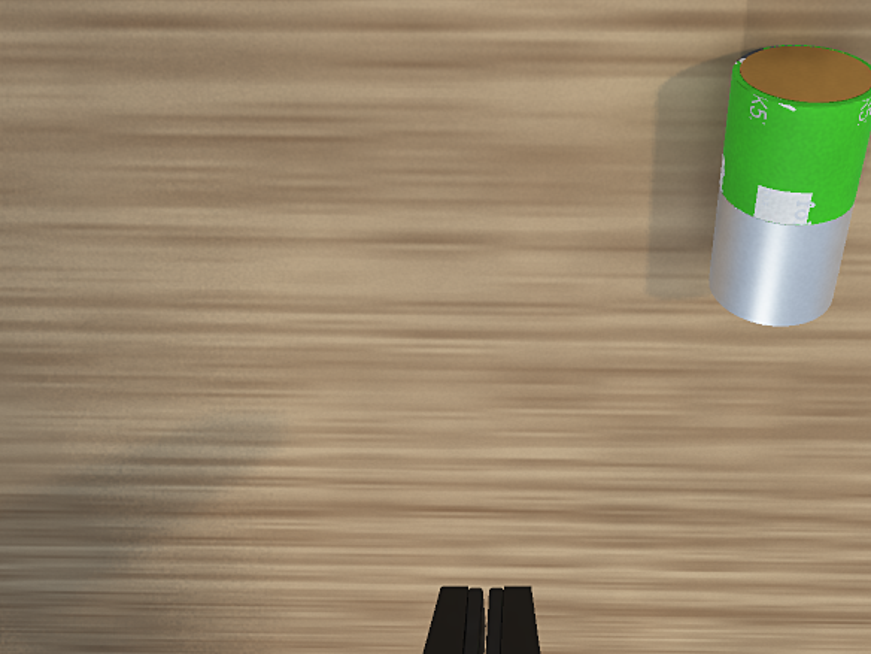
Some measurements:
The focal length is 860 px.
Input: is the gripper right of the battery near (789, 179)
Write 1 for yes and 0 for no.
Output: 0
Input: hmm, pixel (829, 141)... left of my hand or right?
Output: Right.
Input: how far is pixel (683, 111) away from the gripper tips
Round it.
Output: 10 cm.
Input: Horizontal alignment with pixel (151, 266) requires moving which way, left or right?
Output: Left.
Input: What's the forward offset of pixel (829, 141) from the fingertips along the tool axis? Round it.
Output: 5 cm.
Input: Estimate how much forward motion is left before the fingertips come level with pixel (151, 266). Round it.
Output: 8 cm.
